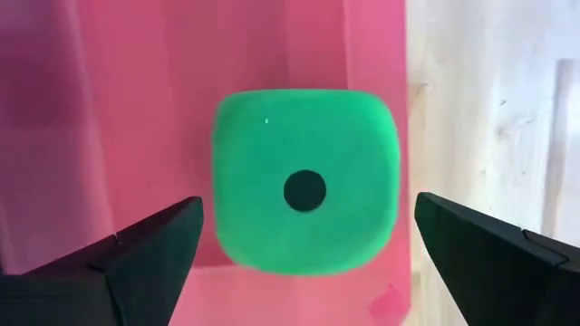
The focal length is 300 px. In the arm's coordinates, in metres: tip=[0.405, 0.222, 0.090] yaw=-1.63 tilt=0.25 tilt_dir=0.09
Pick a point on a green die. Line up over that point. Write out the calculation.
Green die: pixel (305, 191)
Spot straight below the gripper: (315, 205)
Error right in the picture ≈ -0.003 m
Error up in the picture ≈ 0.006 m
Picture right, in the arm's axes = (cos(yaw), sin(yaw)) = (cos(-1.63), sin(-1.63)) = (-0.059, -0.998)
Picture up, in the arm's axes = (-sin(yaw), cos(yaw)) = (0.998, -0.059)
Move = error right × picture right + error up × picture up = -0.003 × (-0.059, -0.998) + 0.006 × (0.998, -0.059) = (0.006, 0.003) m
Goal = tip + move = (0.405, 0.222) + (0.006, 0.003) = (0.411, 0.225) m
Length of the move = √(0.006² + 0.003²) = 0.007 m
Lined up to begin with (within 0.02 m)? 0.007 < 0.02, so yes
